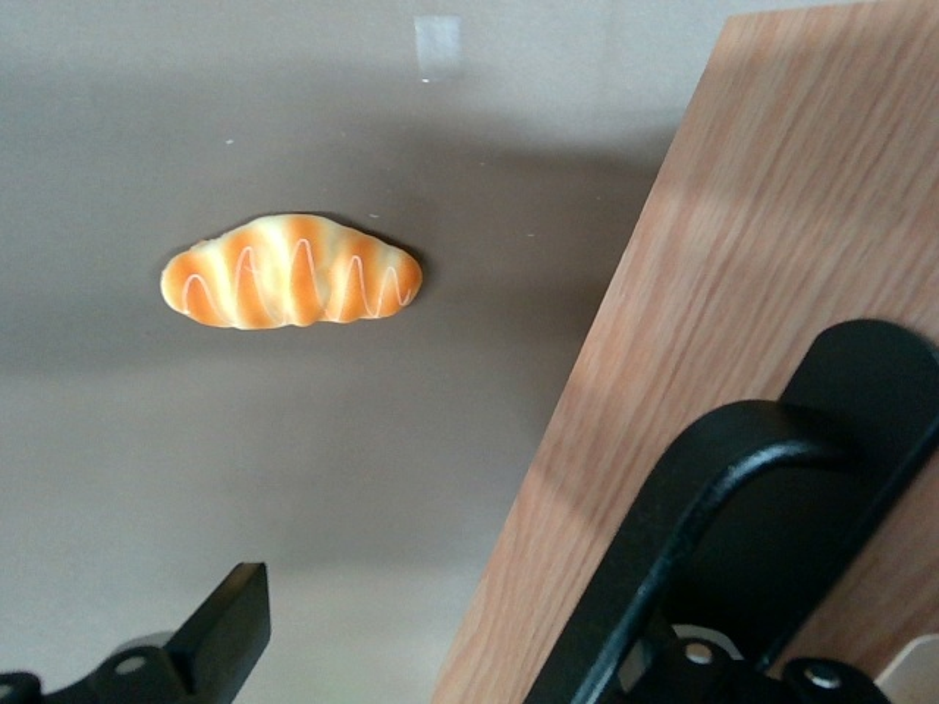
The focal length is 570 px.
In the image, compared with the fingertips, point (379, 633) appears lower.
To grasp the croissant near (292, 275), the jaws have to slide left.
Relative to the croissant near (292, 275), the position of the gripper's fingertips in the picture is lower.
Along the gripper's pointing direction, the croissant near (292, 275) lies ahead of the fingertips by 0.145 metres.
